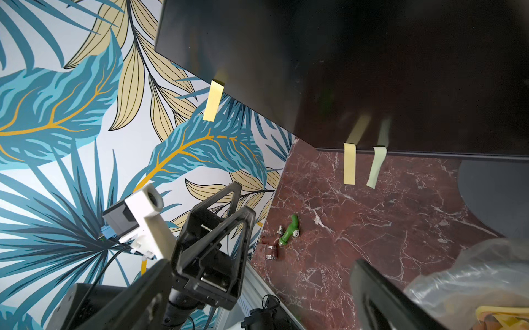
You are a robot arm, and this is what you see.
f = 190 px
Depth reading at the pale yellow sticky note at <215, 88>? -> around 28.3 centimetres
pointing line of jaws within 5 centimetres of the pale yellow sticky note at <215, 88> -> no
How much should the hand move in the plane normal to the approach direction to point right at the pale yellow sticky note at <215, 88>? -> 7.0 centimetres to the left; 5.5 centimetres up
